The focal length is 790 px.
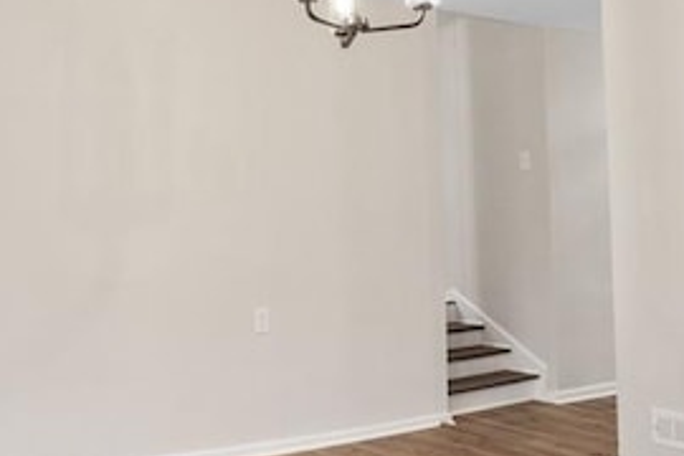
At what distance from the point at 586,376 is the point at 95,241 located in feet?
12.4

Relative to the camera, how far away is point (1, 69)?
349 cm

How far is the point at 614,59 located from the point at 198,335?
2449 millimetres

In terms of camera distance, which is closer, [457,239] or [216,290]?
[216,290]

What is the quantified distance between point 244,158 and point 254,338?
98 cm

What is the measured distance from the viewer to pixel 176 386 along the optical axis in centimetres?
394

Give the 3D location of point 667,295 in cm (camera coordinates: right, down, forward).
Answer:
(143, 31, 379)

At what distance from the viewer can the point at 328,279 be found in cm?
453

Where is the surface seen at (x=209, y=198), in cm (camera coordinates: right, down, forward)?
(-71, -15, 410)

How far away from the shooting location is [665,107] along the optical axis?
3817mm

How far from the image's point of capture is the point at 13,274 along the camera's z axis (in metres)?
3.49

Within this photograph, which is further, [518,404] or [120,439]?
[518,404]

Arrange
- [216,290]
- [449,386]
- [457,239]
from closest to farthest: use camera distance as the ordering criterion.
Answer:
[216,290] → [449,386] → [457,239]

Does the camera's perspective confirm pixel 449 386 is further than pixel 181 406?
Yes

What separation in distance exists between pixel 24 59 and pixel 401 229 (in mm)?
2391

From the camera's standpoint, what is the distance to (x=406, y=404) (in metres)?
4.83

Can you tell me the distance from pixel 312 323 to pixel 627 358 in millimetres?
1589

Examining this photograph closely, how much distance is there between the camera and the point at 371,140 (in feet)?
15.6

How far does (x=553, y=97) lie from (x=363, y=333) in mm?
2460

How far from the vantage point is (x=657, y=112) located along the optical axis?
151 inches

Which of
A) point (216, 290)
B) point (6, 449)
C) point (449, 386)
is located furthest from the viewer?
point (449, 386)

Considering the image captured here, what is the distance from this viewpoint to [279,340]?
170 inches

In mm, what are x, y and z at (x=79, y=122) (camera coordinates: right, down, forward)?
(-1280, -511, 3692)
